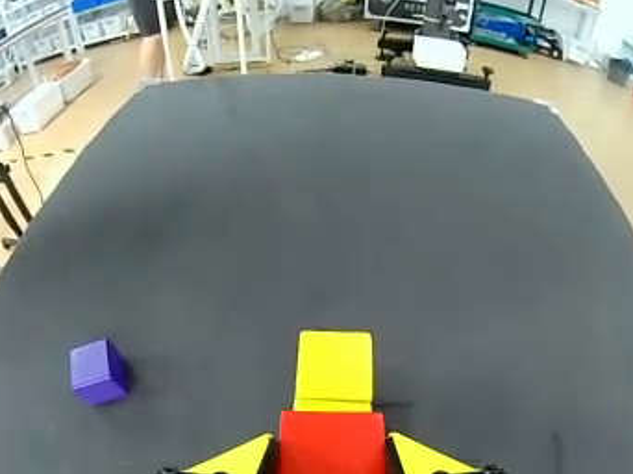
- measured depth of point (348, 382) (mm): 144
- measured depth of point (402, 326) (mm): 259
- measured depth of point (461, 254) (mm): 305
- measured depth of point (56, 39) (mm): 3506
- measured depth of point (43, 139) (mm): 2302
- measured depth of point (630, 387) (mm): 209
